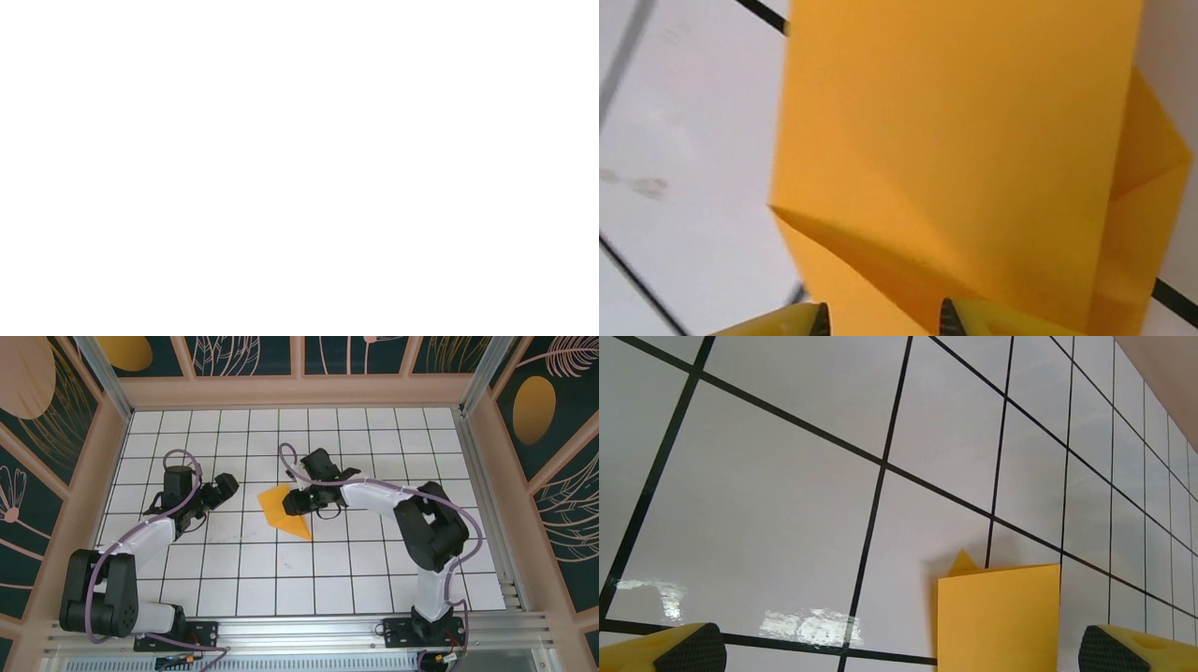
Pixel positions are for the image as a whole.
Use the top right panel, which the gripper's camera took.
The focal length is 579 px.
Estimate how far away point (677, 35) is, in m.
0.183
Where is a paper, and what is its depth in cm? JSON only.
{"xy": [977, 55], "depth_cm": 11.4}
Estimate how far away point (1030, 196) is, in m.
0.110
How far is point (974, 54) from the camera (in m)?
0.115
